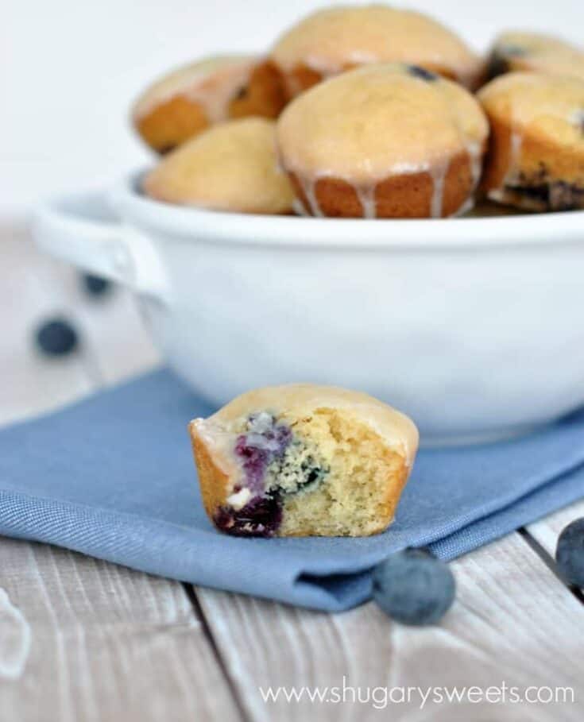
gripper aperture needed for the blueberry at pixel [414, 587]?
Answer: 15 mm
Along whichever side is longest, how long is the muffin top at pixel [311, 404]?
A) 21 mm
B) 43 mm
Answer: B) 43 mm
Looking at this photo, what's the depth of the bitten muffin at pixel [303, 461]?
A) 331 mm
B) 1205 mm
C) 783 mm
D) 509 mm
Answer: A) 331 mm
